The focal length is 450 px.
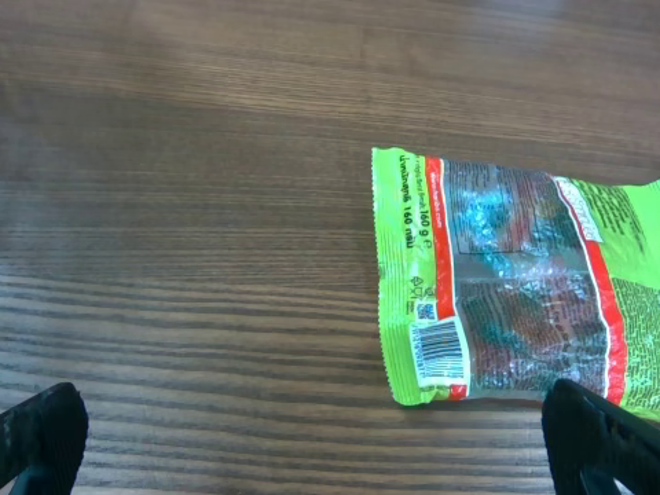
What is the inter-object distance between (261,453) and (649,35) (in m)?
0.48

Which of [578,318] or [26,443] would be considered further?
[578,318]

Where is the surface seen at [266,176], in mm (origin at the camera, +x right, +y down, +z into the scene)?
(-36, -40, 251)

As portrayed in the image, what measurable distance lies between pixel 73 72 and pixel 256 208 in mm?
146

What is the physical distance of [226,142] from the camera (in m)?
0.26

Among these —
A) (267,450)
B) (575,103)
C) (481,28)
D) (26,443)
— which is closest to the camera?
(26,443)

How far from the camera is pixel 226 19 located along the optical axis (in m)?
0.32

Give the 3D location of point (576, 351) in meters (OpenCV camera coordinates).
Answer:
(0.109, 0.046, 0.199)

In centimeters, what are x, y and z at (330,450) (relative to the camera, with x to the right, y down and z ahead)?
(0.0, 8.5, 18.7)

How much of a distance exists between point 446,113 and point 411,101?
0.082ft

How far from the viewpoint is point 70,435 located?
0.09m

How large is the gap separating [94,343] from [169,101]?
5.96 inches

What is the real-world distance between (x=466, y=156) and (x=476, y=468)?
7.21 inches

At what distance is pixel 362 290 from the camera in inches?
8.90

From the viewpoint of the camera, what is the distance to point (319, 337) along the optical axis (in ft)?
0.69

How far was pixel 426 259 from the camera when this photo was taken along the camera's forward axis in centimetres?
22.2

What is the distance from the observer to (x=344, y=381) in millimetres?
202

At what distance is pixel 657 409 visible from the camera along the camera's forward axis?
20.2 cm

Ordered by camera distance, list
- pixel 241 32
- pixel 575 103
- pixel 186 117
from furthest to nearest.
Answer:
1. pixel 575 103
2. pixel 241 32
3. pixel 186 117

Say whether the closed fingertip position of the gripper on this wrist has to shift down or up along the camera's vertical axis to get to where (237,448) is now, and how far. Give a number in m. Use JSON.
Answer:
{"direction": "down", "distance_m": 0.048}

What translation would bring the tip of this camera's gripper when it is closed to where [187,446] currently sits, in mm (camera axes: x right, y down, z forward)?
(-54, 46, 82)

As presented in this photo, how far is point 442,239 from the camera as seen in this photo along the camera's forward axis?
0.23 meters

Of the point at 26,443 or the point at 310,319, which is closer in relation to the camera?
the point at 26,443

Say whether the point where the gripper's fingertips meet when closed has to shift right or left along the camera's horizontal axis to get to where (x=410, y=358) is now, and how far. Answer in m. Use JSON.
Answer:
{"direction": "right", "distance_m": 0.039}

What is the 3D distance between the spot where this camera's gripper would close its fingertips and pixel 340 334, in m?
0.12

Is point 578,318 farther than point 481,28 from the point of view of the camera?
No

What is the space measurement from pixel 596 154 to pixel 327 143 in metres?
0.19
